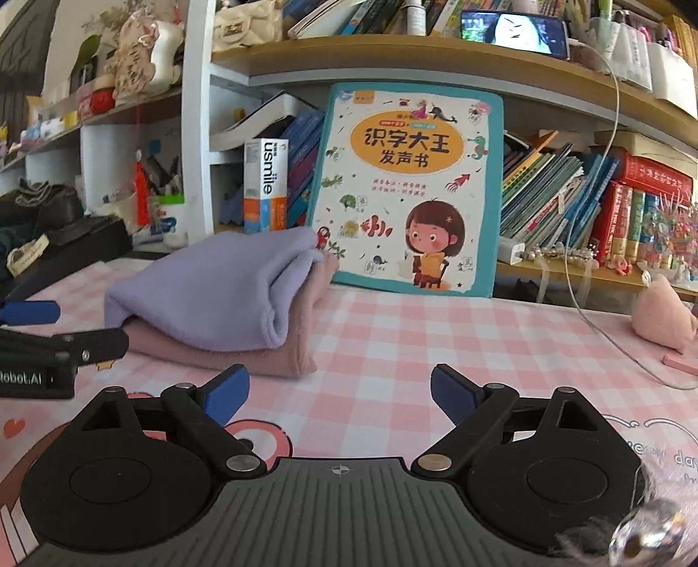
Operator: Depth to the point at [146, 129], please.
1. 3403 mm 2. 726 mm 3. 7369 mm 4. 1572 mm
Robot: 2. 726 mm
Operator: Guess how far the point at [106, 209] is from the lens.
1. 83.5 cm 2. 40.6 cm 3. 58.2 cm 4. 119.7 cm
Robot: 3. 58.2 cm
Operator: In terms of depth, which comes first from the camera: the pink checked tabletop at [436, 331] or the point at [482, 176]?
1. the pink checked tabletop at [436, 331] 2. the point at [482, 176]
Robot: 1. the pink checked tabletop at [436, 331]
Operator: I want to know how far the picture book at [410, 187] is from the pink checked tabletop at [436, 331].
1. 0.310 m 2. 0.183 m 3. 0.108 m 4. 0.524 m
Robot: 2. 0.183 m
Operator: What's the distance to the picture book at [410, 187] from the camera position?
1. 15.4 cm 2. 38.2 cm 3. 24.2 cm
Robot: 2. 38.2 cm
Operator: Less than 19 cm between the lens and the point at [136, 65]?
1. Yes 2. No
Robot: 2. No
